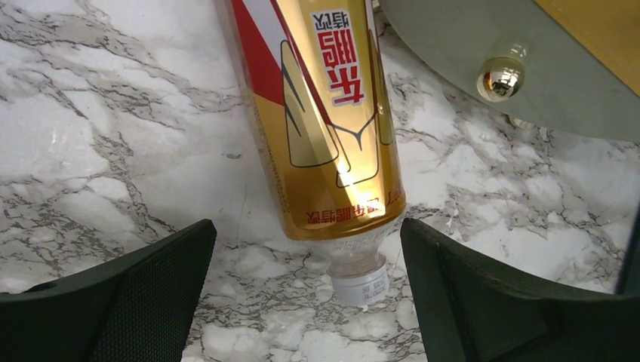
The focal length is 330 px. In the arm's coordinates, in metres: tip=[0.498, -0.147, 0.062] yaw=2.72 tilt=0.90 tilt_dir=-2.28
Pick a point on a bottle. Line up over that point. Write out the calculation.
Bottle: at (303, 41)
Spot straight below the gripper: (307, 225)
Error right in the picture ≈ -0.007 m
Error up in the picture ≈ 0.075 m
Picture right, in the arm's axes = (cos(yaw), sin(yaw)) = (cos(2.72), sin(2.72)) = (-0.912, 0.409)
Picture up, in the arm's axes = (-sin(yaw), cos(yaw)) = (-0.409, -0.912)
Move = error right × picture right + error up × picture up = -0.007 × (-0.912, 0.409) + 0.075 × (-0.409, -0.912) = (-0.024, -0.071) m
Target = tip + move = (0.498, -0.147) + (-0.024, -0.071) = (0.474, -0.218) m
Length of the move = √((-0.024)² + (-0.071)²) = 0.075 m
Lined up already (within 0.02 m)? 0.075 ≥ 0.02, so no
